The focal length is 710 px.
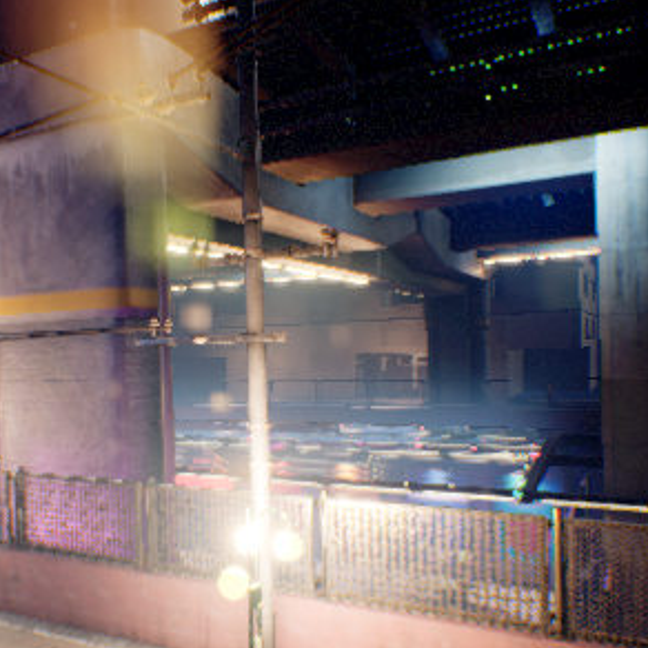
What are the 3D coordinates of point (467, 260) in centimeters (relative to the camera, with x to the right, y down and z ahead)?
(613, -274, 3386)

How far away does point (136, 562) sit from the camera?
30.2 feet

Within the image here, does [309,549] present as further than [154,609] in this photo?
No

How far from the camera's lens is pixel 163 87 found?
11.8 meters

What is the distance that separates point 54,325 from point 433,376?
31.1 m

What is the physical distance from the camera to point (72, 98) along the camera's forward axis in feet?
38.3

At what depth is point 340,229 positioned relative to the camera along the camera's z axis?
63.1 feet

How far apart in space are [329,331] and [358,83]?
4182 centimetres

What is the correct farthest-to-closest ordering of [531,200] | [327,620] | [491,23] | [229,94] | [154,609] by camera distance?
[531,200] → [229,94] → [491,23] → [154,609] → [327,620]

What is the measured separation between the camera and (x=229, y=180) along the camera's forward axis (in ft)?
45.3

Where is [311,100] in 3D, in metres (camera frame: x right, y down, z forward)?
(-0.37, -4.35, 14.43)

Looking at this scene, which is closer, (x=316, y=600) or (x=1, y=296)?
(x=316, y=600)

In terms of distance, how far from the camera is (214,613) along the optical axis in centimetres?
878

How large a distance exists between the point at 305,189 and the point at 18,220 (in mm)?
7117

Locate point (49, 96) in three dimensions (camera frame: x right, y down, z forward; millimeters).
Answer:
(-4775, -3905, 11880)

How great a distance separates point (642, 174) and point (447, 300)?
22975mm

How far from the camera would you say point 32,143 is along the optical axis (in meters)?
12.1

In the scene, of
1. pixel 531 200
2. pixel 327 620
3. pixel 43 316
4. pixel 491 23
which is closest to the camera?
pixel 327 620

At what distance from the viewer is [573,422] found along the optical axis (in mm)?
29368

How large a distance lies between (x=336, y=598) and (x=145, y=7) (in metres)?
9.99

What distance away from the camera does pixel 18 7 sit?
40.3ft

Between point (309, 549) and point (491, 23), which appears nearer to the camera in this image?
point (309, 549)

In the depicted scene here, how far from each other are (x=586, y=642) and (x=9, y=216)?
35.9ft
